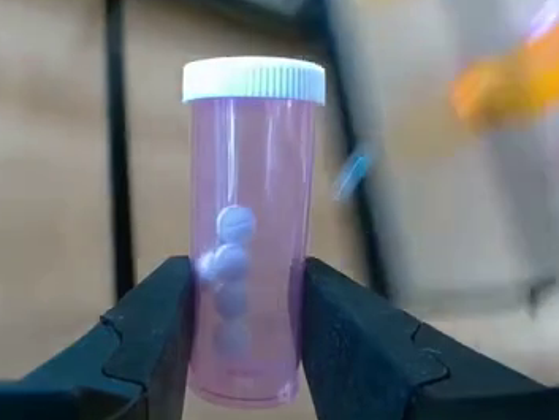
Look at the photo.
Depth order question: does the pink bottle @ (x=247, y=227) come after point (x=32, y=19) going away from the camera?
Nope.
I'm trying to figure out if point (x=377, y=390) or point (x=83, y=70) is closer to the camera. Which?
Point (x=377, y=390).
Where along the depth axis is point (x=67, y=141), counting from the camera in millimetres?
About 234 millimeters.
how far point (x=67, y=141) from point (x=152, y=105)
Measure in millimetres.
About 57 millimeters.
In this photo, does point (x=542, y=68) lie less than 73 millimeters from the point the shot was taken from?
Nope.
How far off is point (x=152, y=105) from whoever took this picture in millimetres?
About 274 millimeters.
